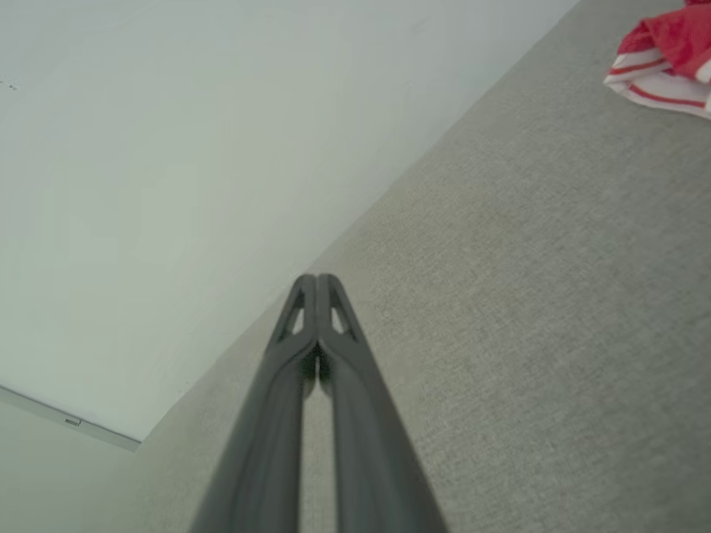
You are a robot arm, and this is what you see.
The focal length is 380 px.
Find the depth of the spot at (226, 209). Use a full sentence. The spot at (226, 209) is at a depth of 63.7 cm.
Q: distance between the spot at (615, 172) and the spot at (226, 209)? Use a full sentence. The distance from the spot at (615, 172) to the spot at (226, 209) is 55.9 cm.
Compare the spot at (386, 357) with the spot at (3, 467): which one is closer to the camera? Use a full sentence. Between the spot at (386, 357) and the spot at (3, 467), the one closer to the camera is the spot at (386, 357).
How distant is the spot at (386, 357) from the spot at (148, 368)? Use a full sentence. The distance of the spot at (148, 368) from the spot at (386, 357) is about 76.3 cm.
The spot at (403, 98) or the spot at (615, 172): which one is nearer the camera? Use a full sentence. Between the spot at (403, 98) and the spot at (615, 172), the lens is nearest to the spot at (615, 172).
